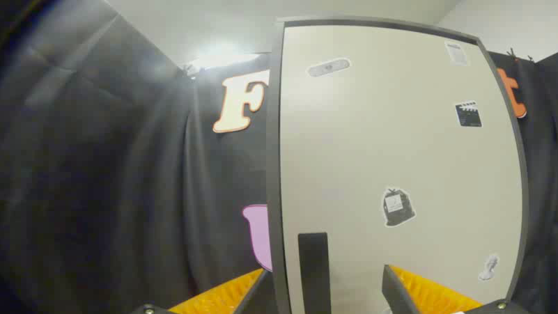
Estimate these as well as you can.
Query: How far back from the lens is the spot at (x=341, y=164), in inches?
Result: 9.5 inches
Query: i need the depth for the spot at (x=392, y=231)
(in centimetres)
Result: 21.3 centimetres
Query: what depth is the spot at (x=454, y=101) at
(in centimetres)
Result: 23.2 centimetres
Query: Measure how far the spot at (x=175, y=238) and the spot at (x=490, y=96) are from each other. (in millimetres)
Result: 947 millimetres
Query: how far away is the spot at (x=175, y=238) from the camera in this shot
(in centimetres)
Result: 70.8 centimetres
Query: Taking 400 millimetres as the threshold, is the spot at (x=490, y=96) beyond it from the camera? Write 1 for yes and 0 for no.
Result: 0
